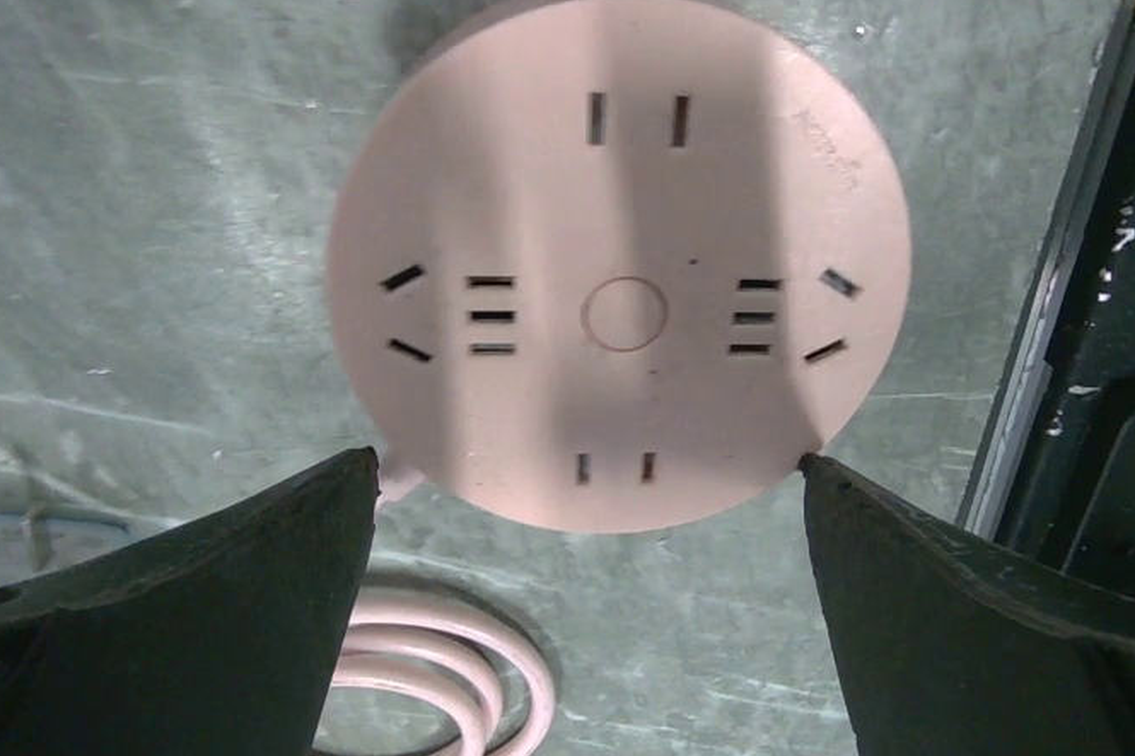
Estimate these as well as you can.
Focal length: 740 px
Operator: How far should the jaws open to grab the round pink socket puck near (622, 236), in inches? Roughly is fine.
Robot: Approximately 4 inches
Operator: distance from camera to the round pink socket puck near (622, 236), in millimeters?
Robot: Approximately 119 millimeters
